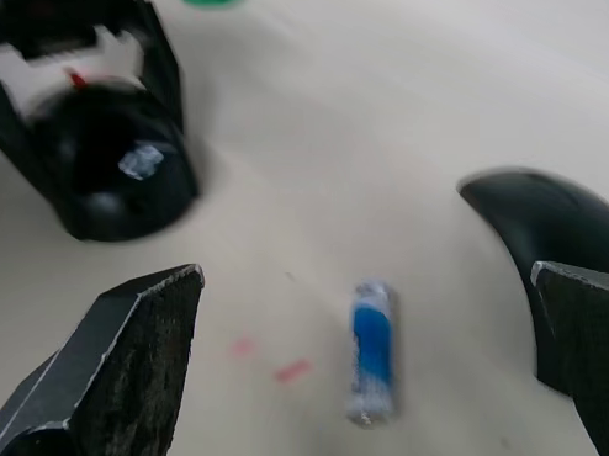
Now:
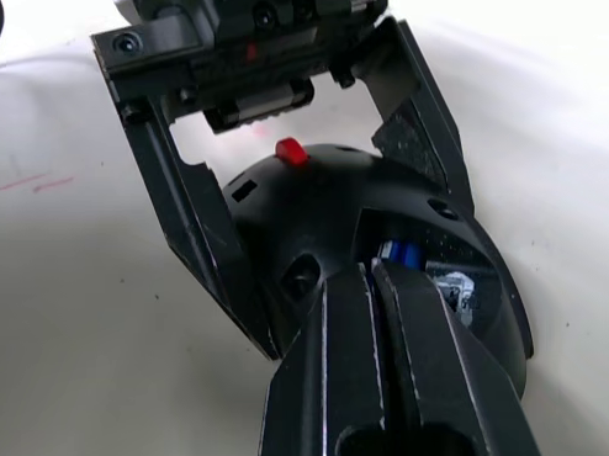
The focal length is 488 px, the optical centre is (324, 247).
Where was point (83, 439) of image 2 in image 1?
out of view
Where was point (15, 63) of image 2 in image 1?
out of view
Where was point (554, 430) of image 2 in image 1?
[171, 243]
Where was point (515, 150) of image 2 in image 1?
[248, 101]
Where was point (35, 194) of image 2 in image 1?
out of view
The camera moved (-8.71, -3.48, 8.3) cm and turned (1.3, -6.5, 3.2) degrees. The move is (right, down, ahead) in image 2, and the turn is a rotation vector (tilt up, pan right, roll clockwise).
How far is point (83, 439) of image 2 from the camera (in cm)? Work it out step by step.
Same point in image 1: out of view, so can't triangulate
Depth by eye ≈ 11.2 cm
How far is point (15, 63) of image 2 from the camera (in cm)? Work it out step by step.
Same point in image 1: out of view, so can't triangulate
Depth by eye ≈ 29.6 cm
